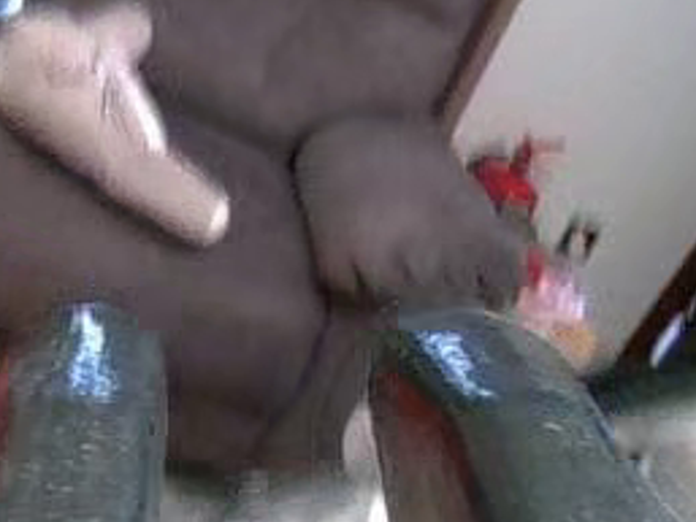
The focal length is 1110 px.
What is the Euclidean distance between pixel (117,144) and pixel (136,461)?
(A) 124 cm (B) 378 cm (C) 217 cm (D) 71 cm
A

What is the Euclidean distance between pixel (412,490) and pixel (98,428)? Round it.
3 cm

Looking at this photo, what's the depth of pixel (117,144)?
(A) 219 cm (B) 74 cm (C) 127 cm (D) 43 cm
C

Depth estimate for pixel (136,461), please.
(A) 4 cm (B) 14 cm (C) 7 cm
C

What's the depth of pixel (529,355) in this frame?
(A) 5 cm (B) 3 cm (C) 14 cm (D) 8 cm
D

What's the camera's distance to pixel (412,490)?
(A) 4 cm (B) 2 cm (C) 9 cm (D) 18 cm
C

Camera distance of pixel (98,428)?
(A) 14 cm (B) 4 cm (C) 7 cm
C

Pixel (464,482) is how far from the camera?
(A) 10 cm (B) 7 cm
B

